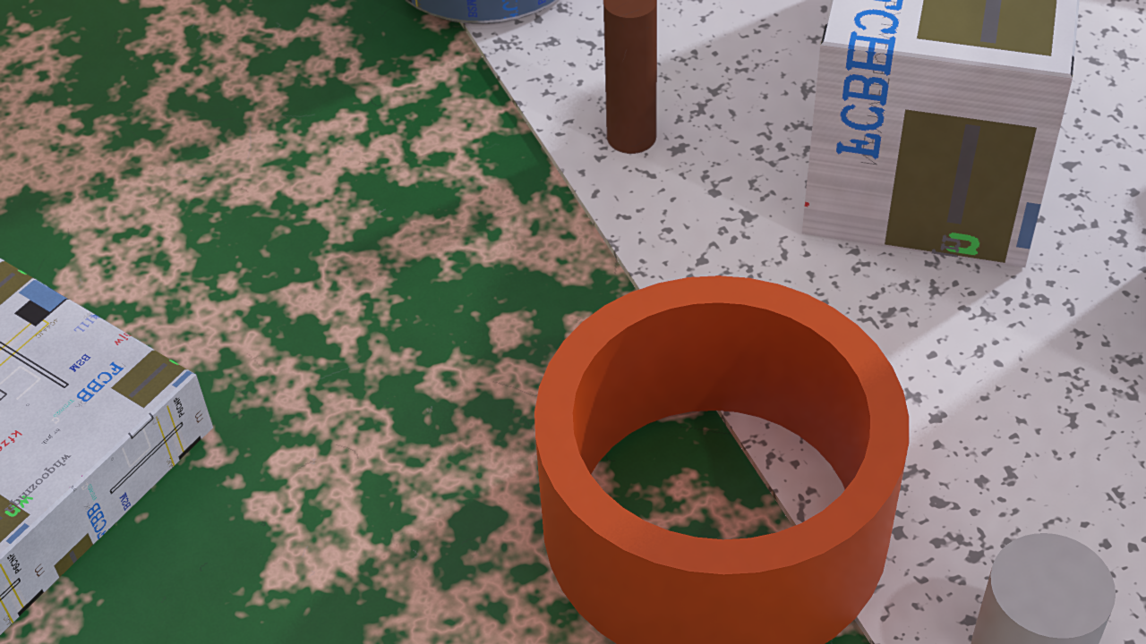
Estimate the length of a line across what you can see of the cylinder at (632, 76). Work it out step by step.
True span ≈ 1.6 cm
Edge pixels: (605, 76), (656, 76)
Apparent span = 656 − 605 = 51 px
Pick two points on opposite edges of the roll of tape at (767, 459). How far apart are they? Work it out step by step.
True span ≈ 9.2 cm
Edge pixels: (537, 459), (905, 459)
Apparent span = 905 − 537 = 368 px
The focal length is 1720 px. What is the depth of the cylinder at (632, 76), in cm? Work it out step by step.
Distance = focal length × true span / apparent span = 1720 × 1.6 / 51 = 54.0 cm
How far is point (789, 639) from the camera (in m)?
0.438
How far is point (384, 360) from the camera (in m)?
0.521
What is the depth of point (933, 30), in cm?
48.6
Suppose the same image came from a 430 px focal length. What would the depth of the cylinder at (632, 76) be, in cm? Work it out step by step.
Distance = focal length × true span / apparent span = 430 × 1.6 / 51 = 13.5 cm
